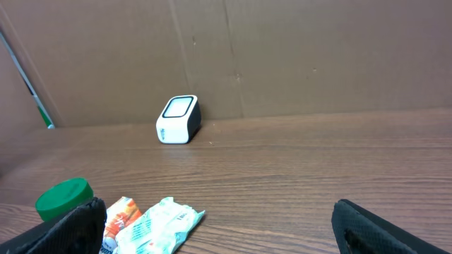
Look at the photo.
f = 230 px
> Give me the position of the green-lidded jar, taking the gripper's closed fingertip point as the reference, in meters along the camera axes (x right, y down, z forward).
(-0.211, 0.058, 0.220)
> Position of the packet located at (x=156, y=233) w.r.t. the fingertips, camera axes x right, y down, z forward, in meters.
(-0.089, 0.107, 0.205)
